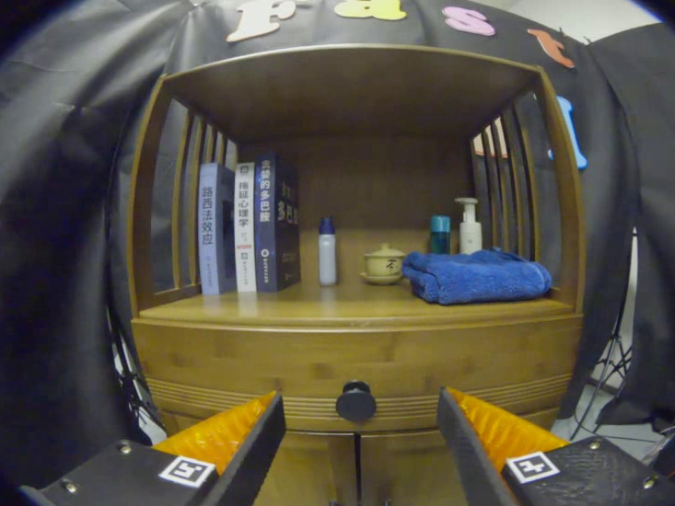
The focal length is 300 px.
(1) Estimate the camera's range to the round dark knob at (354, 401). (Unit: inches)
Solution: 9.2 inches
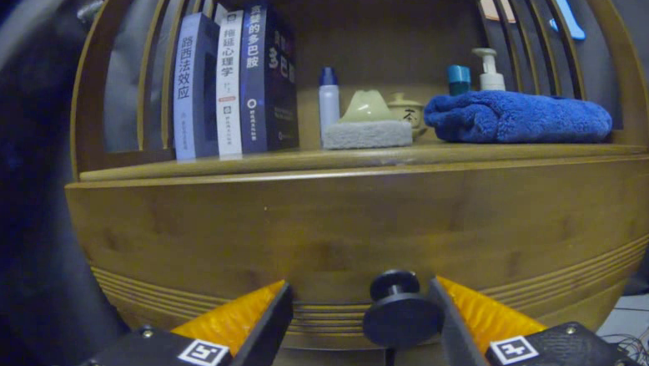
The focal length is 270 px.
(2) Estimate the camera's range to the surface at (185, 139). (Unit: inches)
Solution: 12.9 inches
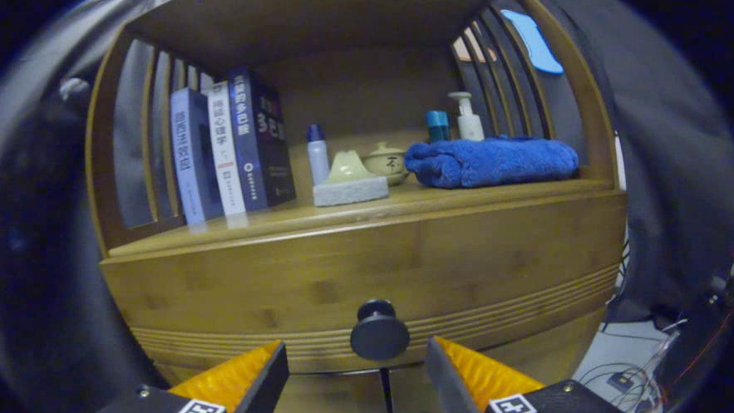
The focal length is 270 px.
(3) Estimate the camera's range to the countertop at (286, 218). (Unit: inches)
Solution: 7.8 inches
